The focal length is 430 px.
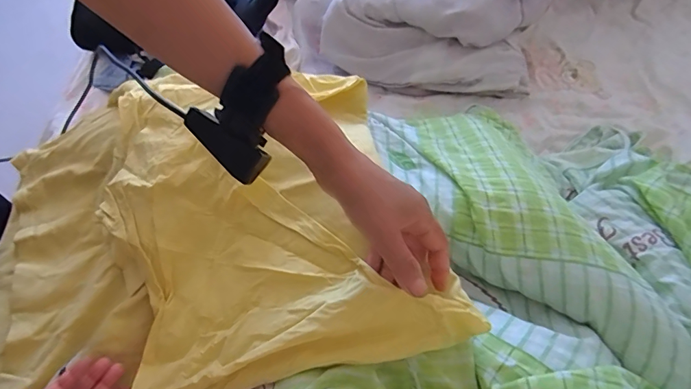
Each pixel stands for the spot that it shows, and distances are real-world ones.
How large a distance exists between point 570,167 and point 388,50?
12.11 inches

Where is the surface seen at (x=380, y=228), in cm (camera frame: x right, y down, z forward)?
(2.4, 2.5, 31.0)

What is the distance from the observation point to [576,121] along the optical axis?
0.730 metres

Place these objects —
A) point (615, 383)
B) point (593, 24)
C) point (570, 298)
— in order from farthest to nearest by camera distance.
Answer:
1. point (593, 24)
2. point (570, 298)
3. point (615, 383)

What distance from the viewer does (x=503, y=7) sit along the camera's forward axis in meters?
0.702

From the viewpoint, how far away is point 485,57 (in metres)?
0.705

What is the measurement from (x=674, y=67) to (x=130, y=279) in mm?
912

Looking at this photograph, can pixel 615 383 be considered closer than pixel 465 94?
Yes

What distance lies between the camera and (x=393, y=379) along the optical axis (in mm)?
366

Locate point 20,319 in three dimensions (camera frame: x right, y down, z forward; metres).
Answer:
(-0.371, 0.142, 0.445)

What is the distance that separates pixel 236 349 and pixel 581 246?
352 mm

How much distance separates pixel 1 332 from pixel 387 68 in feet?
2.055

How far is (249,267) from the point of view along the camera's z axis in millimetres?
420

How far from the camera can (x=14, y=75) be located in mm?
1866

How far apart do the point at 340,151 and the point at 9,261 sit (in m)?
0.467

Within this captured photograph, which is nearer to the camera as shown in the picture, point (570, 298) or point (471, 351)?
point (471, 351)

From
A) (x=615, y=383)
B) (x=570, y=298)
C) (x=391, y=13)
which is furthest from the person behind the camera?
(x=391, y=13)

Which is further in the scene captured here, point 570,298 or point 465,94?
point 465,94

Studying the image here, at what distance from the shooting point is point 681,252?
0.482 m

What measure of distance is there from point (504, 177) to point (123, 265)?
45.0 centimetres

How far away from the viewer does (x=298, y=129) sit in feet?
1.005

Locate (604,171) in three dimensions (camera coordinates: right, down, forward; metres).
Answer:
(0.314, -0.026, 0.569)

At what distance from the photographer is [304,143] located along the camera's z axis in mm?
311
